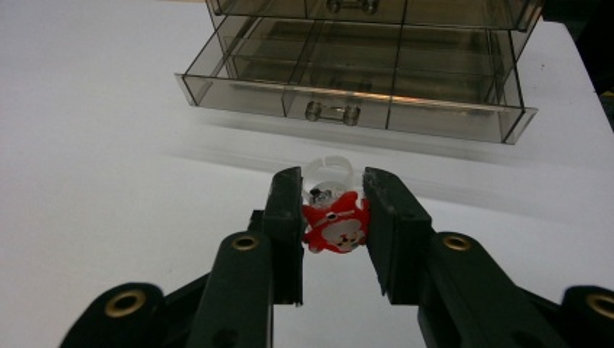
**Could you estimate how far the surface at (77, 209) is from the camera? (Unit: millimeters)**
The camera is 228 mm from the surface at (77, 209).

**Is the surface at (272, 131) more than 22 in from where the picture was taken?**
no

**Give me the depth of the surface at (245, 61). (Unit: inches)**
Maybe 10.9 in.

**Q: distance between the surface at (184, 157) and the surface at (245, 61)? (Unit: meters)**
Best guess: 0.100 m.

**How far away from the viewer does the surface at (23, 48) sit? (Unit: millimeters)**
Roughly 396 mm.

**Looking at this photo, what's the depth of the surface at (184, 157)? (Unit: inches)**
About 10.0 in from the camera.

